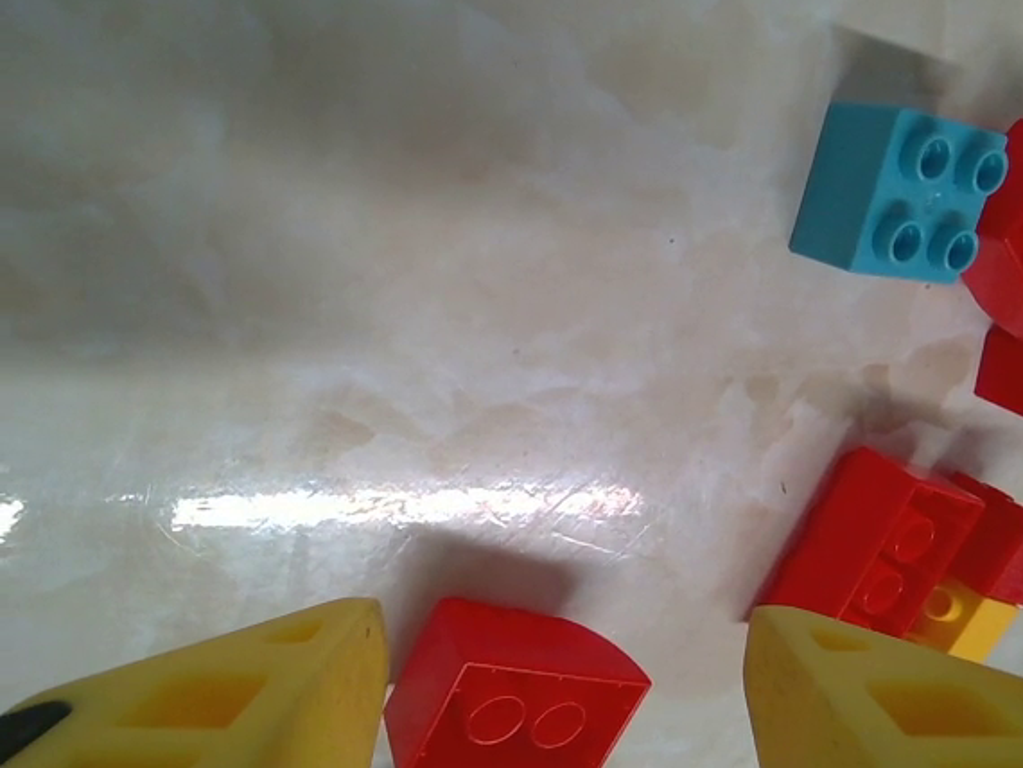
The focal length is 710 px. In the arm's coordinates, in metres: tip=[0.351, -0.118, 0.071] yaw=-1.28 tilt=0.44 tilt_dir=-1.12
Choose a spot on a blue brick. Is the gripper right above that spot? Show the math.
Blue brick: at (898, 191)
Going straight down, the gripper lands at: (448, 453)
Offset right in the image ~ 0.087 m
Offset up in the image ~ 0.050 m
Image right, in the arm's axes = (cos(yaw), sin(yaw)) = (cos(-1.28), sin(-1.28)) = (0.287, -0.958)
Image up, in the arm's axes = (-sin(yaw), cos(yaw)) = (0.958, 0.287)
Move = offset right * image right + offset up * image up = 0.087 * (0.287, -0.958) + 0.050 * (0.958, 0.287) = (0.073, -0.069) m
New position = tip + move = (0.351, -0.118) + (0.073, -0.069) = (0.424, -0.187) m
Length of the move = sqrt(0.073**2 + (-0.069)**2) = 0.100 m
Lined up (within 0.02 m)? 0.100 >= 0.02, so no
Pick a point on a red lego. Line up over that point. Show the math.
Red lego: at (517, 697)
Going straight down, the gripper lands at: (448, 453)
Offset right in the image ~ 0.007 m
Offset up in the image ~ -0.048 m
Image right, in the arm's axes = (cos(yaw), sin(yaw)) = (cos(-1.28), sin(-1.28)) = (0.287, -0.958)
Image up, in the arm's axes = (-sin(yaw), cos(yaw)) = (0.958, 0.287)
Move = offset right * image right + offset up * image up = 0.007 * (0.287, -0.958) + (-0.048) * (0.958, 0.287) = (-0.044, -0.020) m
New position = tip + move = (0.351, -0.118) + (-0.044, -0.020) = (0.307, -0.138) m
Length of the move = sqrt((-0.044)**2 + (-0.020)**2) = 0.048 m
Lined up already (within 0.02 m)? 0.048 >= 0.02, so no
